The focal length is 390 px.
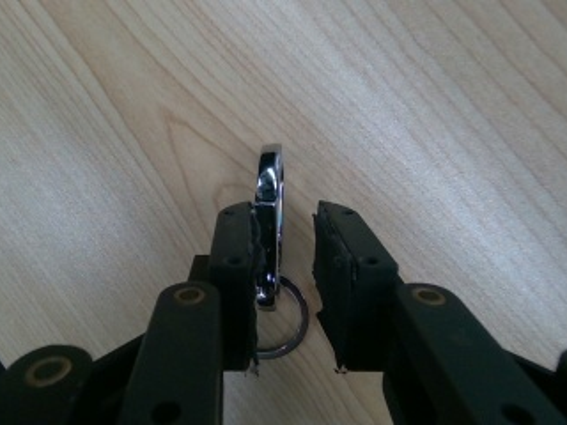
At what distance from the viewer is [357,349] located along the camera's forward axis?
0.08m

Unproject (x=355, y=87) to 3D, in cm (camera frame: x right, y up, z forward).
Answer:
(2.2, 3.9, 12.3)

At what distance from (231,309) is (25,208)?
9.6 cm

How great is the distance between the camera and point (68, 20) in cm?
12.5

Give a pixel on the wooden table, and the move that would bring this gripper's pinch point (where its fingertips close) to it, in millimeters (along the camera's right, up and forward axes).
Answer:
(452, 107), offset (52, 39, 10)

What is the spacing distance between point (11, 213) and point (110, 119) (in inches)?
1.89

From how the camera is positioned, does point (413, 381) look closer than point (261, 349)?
Yes

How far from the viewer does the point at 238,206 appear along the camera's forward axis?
0.310 ft

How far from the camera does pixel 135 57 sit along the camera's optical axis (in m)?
0.12

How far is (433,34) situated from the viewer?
123mm

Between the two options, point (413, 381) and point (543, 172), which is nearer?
point (413, 381)

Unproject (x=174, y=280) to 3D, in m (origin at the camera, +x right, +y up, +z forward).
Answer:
(-0.036, -0.023, 0.125)

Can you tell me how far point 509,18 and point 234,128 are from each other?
0.09 meters

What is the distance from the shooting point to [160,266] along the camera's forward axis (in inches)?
4.92

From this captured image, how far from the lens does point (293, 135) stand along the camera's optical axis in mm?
124

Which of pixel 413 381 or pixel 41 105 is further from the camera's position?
pixel 41 105

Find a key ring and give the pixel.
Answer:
(296,335)

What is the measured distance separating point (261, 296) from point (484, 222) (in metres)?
0.07

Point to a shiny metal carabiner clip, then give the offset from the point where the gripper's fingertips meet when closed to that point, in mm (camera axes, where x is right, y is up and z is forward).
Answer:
[270,190], offset (-3, 11, -25)

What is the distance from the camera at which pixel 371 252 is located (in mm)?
79
